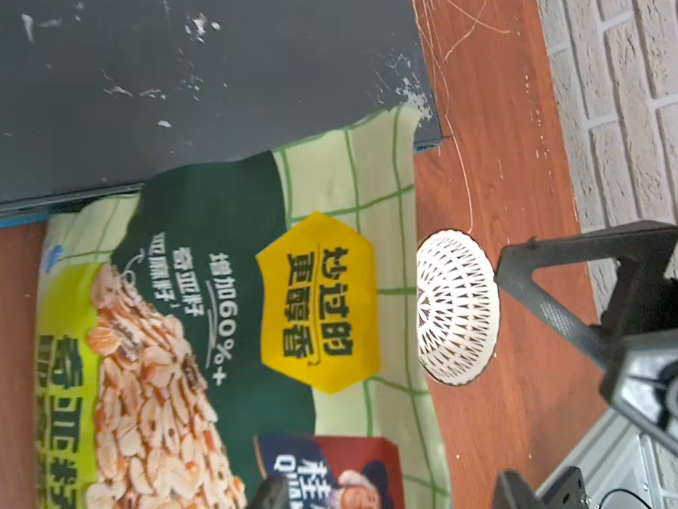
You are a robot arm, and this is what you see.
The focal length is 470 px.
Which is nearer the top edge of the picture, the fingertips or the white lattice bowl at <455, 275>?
The white lattice bowl at <455, 275>
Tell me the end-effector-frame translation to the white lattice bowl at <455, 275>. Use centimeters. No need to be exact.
Right by 5 cm, down by 14 cm, forward by 29 cm
